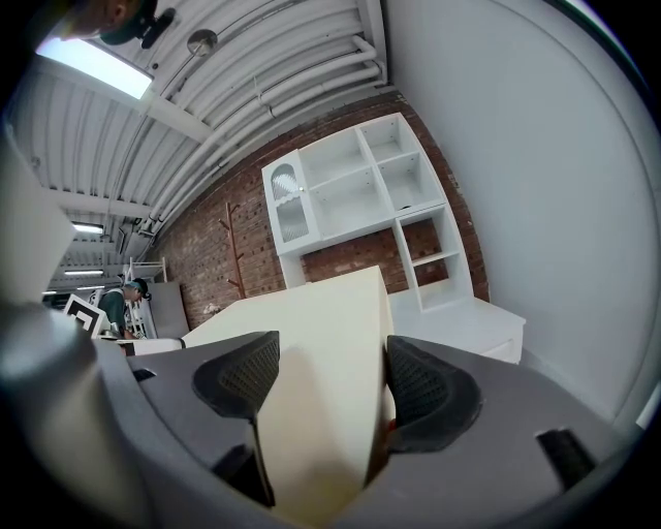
**Question:** What's the camera's distance to the surface at <251, 275>?
A) 351.8 centimetres
B) 89.0 centimetres
C) 140.7 centimetres
D) 222.5 centimetres
**Answer:** C

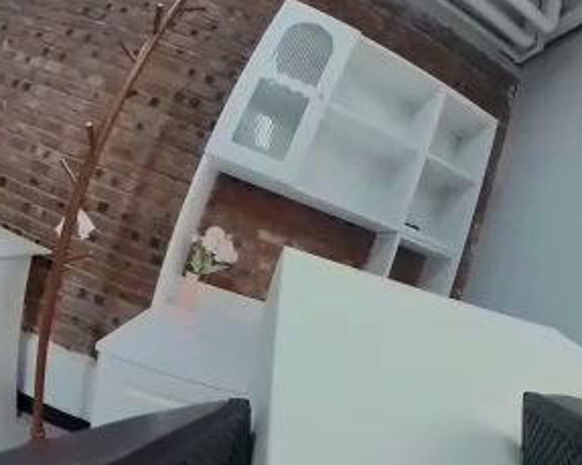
**Question:** What's the camera's distance to the surface at <222, 222>?
A) 69.4 centimetres
B) 130.7 centimetres
**Answer:** B

